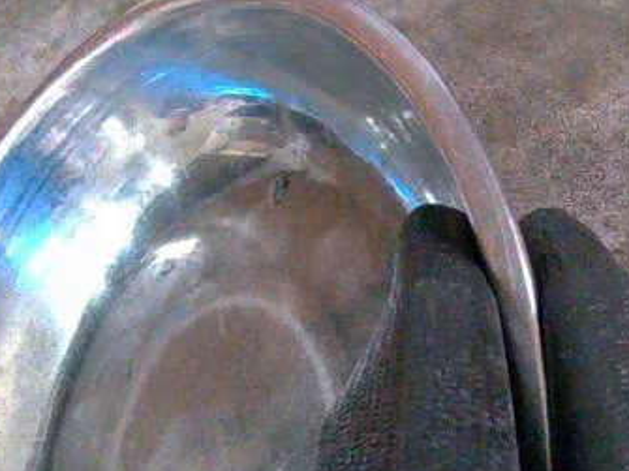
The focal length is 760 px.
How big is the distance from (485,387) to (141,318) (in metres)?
0.14

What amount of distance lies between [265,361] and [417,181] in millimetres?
51

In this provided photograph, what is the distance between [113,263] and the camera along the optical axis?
0.627 ft

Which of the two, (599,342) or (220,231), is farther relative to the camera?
(220,231)

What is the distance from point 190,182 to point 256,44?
0.150 ft

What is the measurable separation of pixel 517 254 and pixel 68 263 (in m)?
0.14

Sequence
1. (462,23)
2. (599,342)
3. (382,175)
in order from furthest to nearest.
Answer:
(462,23) → (382,175) → (599,342)

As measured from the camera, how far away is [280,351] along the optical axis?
15.4 cm

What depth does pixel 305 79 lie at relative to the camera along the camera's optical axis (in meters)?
0.14

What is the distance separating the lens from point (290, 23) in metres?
0.13

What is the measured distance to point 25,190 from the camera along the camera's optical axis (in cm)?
18.6

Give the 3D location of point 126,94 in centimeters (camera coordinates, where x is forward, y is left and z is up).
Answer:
(17.1, 4.1, 3.1)

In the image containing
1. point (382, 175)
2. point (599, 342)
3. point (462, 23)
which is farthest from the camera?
point (462, 23)

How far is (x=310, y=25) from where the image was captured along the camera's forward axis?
123mm

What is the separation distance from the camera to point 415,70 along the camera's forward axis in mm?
91

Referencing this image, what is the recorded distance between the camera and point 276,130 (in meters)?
0.16

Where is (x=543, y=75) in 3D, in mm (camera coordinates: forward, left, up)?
(157, -50, 35)

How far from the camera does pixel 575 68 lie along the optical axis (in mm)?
155

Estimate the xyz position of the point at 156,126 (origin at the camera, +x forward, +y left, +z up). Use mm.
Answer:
(175, 36, 25)

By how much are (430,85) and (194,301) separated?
103mm

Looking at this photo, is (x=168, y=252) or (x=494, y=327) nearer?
(x=494, y=327)

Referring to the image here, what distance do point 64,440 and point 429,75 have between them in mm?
138

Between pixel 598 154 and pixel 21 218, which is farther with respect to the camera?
pixel 21 218
